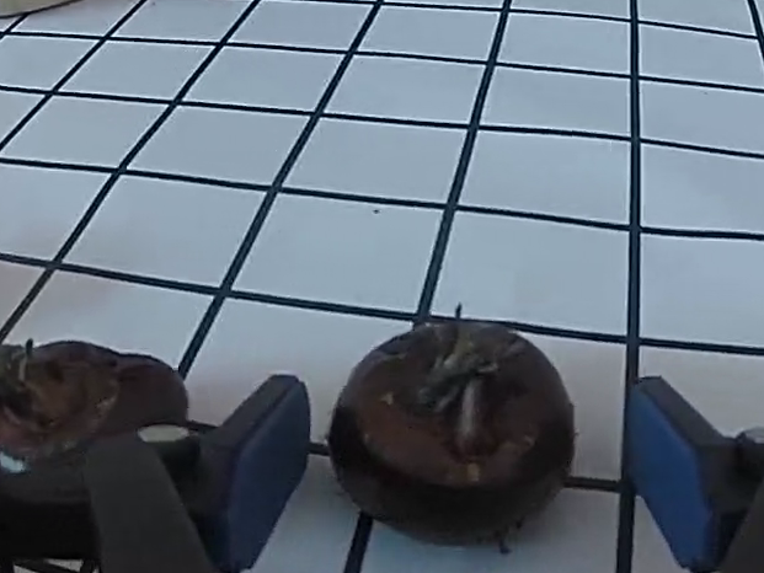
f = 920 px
Let me know whether the dark fruit at (455, 418) exceeds 7 cm in width. (Y/N)

N.

What is the depth value of the dark fruit at (455, 418)? Use a full sentence.

The depth at the dark fruit at (455, 418) is 14.4 cm.

